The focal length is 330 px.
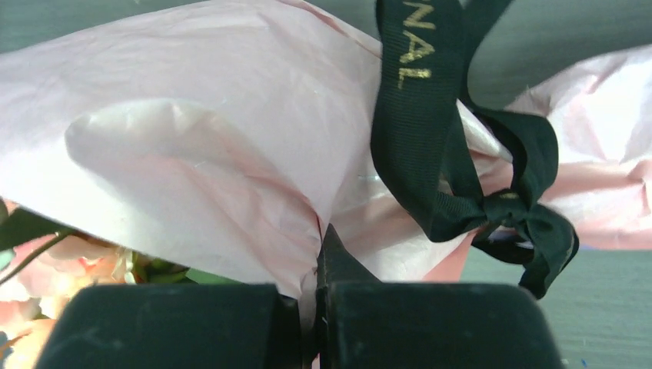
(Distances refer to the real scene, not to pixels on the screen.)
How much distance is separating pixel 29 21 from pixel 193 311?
0.40m

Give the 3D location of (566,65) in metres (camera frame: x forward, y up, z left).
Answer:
(0.228, 0.085, -0.170)

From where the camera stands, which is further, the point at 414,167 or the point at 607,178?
the point at 607,178

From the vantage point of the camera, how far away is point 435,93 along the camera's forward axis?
0.392 feet

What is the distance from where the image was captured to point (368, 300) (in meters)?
0.03

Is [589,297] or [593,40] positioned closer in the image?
[593,40]

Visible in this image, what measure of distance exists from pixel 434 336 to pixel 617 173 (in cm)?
20.7

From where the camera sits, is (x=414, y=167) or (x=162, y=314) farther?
(x=414, y=167)

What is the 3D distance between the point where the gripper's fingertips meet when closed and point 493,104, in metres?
0.18

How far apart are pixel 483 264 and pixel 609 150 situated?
0.466 feet

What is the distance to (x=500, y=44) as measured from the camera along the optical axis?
23.2cm

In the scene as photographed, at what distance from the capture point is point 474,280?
0.29 metres

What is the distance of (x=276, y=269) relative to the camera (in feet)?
0.30

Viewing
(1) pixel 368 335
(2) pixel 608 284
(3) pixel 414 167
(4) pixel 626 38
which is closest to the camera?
(1) pixel 368 335

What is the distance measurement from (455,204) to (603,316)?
9.98 inches

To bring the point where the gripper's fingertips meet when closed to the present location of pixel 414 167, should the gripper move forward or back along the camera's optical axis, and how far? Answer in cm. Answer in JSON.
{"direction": "back", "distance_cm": 2.1}

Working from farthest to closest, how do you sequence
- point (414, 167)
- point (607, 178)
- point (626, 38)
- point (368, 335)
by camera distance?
point (626, 38) > point (607, 178) > point (414, 167) > point (368, 335)

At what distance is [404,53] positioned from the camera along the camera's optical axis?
119 millimetres

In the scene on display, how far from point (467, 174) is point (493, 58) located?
14.0cm

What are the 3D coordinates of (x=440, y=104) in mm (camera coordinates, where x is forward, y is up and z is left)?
(120, 31, -43)

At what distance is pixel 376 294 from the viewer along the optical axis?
33 millimetres

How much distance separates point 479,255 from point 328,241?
21.9cm

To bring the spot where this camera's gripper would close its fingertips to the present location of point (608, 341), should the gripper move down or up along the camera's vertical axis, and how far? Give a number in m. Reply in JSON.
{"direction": "down", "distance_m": 0.115}

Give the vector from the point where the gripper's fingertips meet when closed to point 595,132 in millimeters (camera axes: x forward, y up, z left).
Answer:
(27, 48, -150)

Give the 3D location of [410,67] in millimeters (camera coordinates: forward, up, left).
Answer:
(119, 44, -32)

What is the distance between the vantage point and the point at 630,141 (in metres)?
0.17

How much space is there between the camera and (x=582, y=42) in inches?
8.74
